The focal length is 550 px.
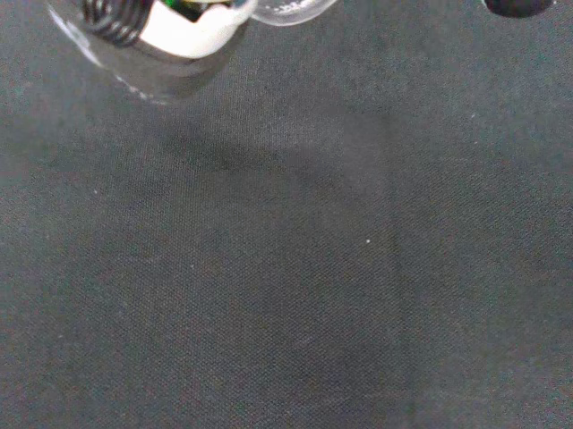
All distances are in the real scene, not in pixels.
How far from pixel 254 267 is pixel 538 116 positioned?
0.109 meters

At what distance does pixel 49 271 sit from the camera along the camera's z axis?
16.0 cm

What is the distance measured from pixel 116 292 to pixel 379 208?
8.3 cm

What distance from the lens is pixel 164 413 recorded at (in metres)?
0.146

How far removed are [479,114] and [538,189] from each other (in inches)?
1.24

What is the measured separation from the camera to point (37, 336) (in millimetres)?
153

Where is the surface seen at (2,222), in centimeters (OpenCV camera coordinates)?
(-8.6, 0.2, 16.5)

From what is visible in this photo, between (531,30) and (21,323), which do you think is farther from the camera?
(531,30)

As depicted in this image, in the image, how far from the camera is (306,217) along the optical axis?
0.555 ft

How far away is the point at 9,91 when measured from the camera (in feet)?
0.599

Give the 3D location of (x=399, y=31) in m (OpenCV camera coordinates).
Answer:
(0.040, -0.066, 0.199)

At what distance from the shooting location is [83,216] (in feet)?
0.547

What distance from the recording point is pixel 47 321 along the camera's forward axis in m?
0.154

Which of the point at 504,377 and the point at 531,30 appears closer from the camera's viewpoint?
the point at 504,377

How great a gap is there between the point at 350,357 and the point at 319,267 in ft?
0.089

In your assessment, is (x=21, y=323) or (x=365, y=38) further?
(x=365, y=38)

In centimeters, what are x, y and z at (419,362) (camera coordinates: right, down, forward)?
(3.6, 4.1, 15.4)

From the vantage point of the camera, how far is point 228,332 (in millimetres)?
155

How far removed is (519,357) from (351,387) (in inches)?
1.92

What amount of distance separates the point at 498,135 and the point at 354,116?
1.90 inches

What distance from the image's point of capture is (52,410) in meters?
0.145
